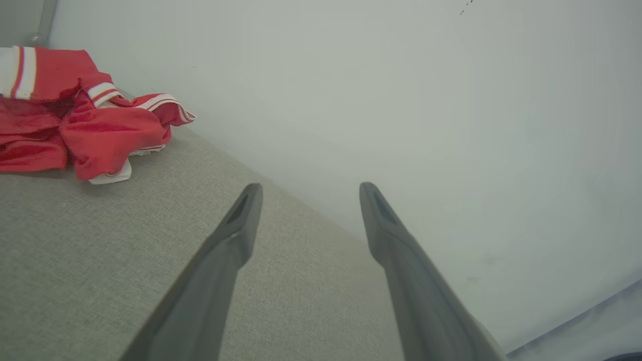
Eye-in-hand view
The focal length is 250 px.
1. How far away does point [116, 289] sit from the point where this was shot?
18.7 cm
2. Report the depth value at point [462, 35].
54.0 cm
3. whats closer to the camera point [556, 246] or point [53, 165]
point [53, 165]
